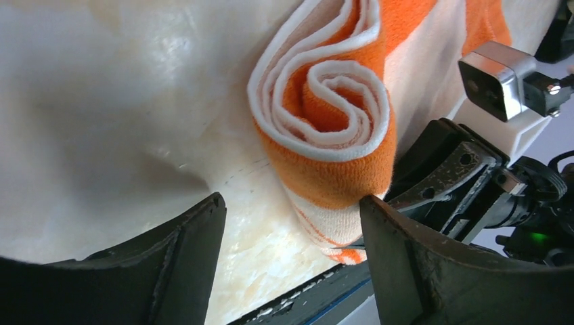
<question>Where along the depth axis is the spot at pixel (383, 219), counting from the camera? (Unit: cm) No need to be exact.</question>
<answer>11 centimeters</answer>
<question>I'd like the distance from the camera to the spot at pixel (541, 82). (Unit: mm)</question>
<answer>168 millimeters</answer>
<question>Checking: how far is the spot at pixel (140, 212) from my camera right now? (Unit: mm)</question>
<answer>130 millimeters</answer>
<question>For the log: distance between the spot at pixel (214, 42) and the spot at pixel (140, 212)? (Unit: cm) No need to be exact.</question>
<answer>8 centimeters</answer>
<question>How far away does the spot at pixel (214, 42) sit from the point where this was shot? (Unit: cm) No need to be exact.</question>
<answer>12 centimeters</answer>
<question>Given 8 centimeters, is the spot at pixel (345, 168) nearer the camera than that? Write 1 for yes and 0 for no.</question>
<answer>0</answer>
